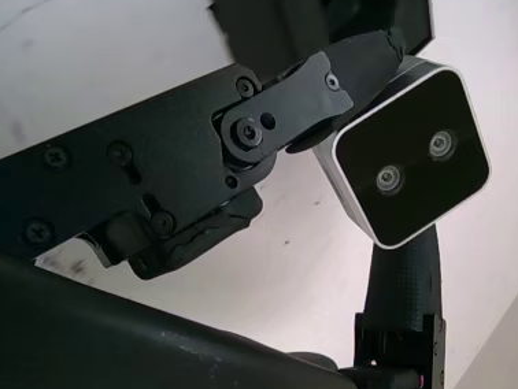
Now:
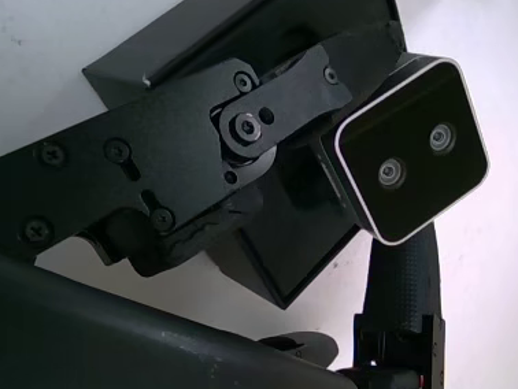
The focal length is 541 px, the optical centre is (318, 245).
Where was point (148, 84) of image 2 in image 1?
out of view
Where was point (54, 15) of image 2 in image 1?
out of view
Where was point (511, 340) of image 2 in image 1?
[466, 250]
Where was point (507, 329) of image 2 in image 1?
[464, 238]
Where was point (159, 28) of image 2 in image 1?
out of view
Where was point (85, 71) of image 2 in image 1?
out of view
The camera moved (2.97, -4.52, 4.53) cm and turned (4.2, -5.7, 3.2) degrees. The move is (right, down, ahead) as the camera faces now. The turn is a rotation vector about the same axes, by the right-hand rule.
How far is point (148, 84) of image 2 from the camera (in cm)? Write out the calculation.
Same point in image 1: out of view, so can't triangulate
Depth by eye ≈ 11.8 cm
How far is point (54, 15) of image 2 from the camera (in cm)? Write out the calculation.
Same point in image 1: out of view, so can't triangulate
Depth by eye ≈ 13.5 cm
